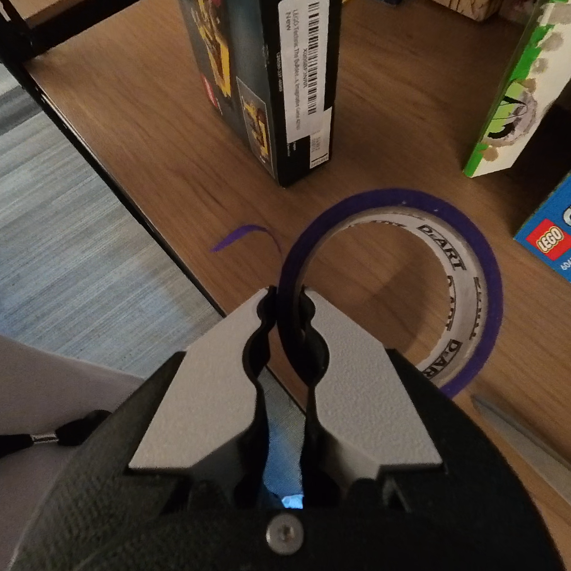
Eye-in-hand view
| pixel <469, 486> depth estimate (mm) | 56 |
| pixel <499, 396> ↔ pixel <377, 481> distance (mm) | 138 |
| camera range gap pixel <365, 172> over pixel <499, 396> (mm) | 80 |
